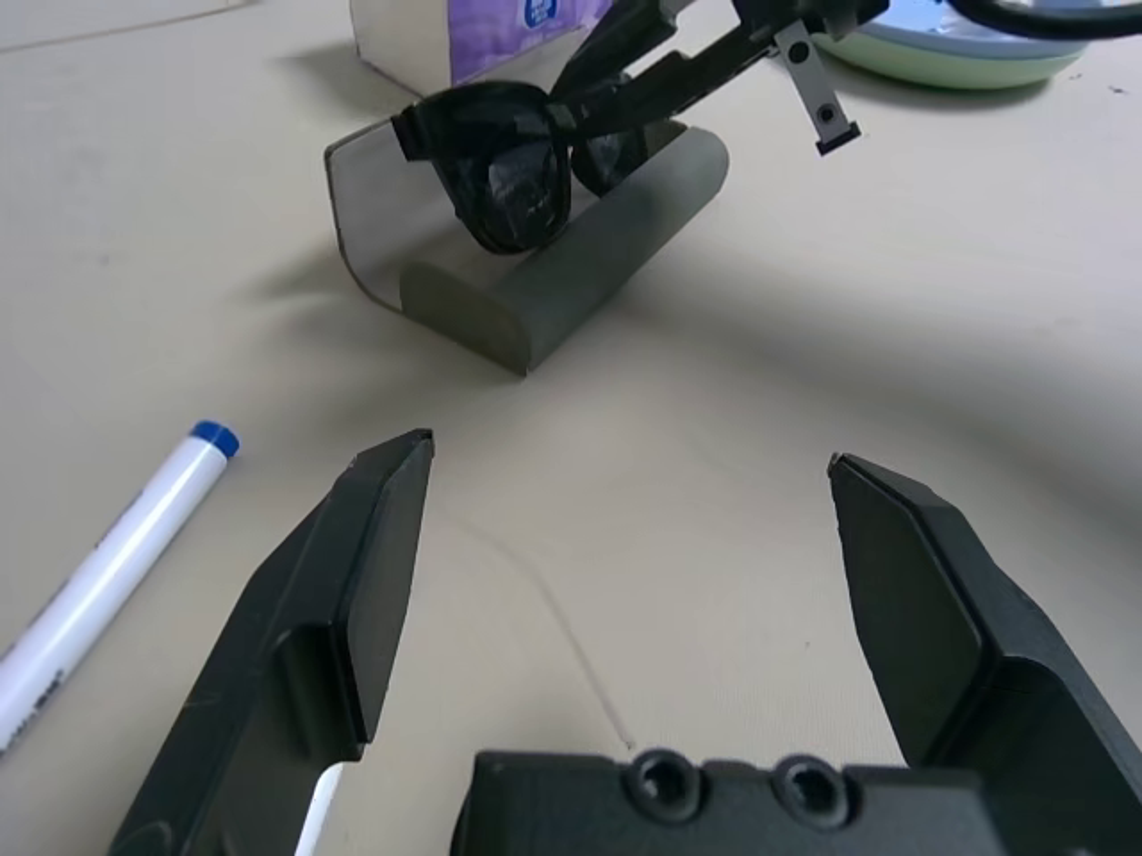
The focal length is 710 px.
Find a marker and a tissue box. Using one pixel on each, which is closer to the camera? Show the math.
Marker: at (61, 633), depth ≈ 16.6 cm
Tissue box: at (434, 45), depth ≈ 34.8 cm
Depths: 16.6 < 34.8
Answer: marker
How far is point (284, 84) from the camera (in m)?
0.385
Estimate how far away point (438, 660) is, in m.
0.177
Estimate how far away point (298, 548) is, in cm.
9.4
